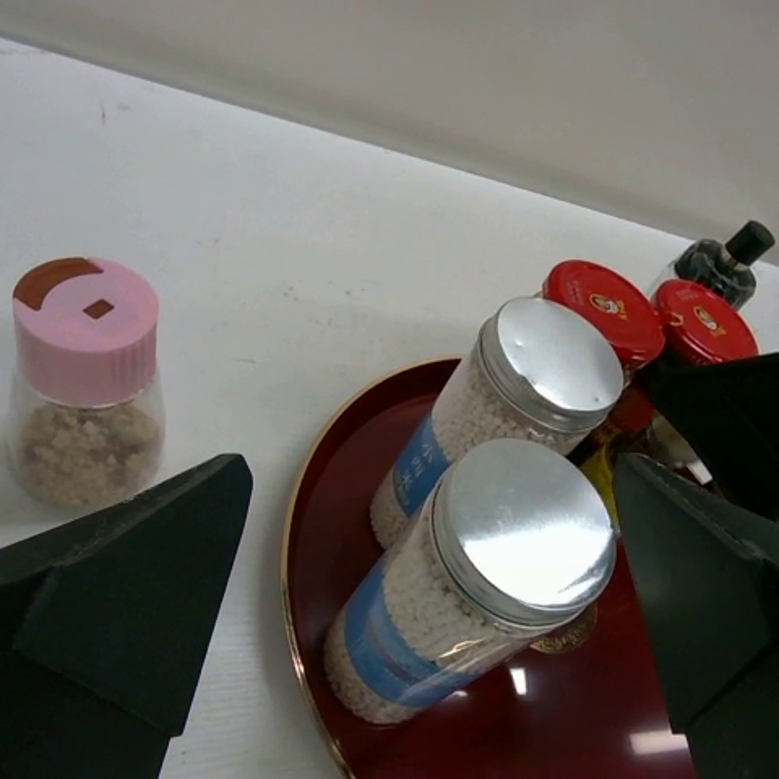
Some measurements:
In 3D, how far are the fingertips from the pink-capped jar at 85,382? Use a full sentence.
The separation between the fingertips and the pink-capped jar at 85,382 measures 14.7 cm.
